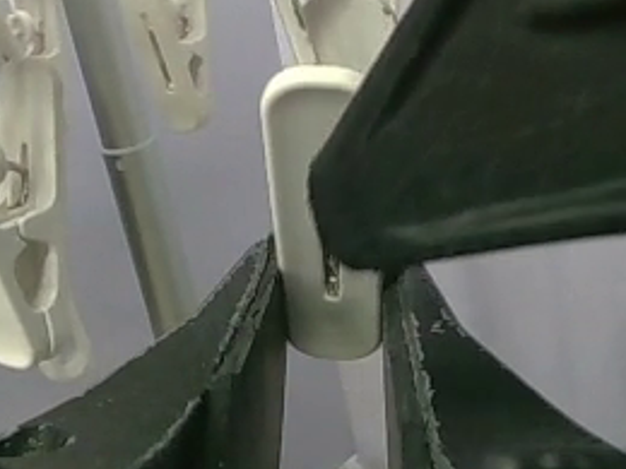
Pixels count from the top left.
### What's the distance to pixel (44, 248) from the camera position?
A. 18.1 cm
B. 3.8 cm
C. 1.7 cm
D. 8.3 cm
A.

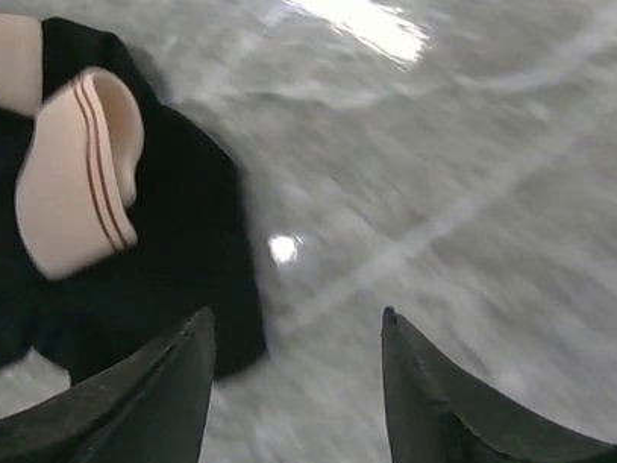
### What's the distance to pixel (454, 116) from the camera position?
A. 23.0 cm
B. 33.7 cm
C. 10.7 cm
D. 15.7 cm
A.

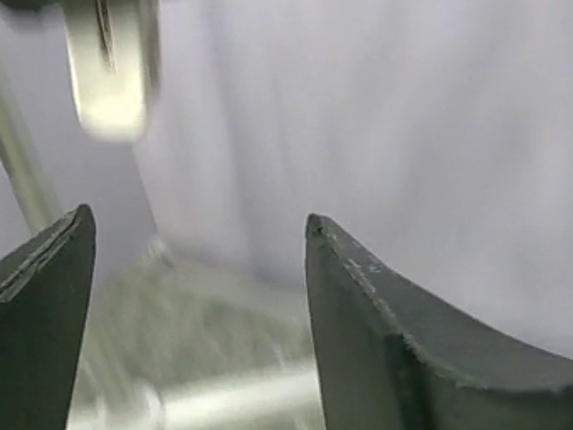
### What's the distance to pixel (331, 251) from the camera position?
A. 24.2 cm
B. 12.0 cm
B.

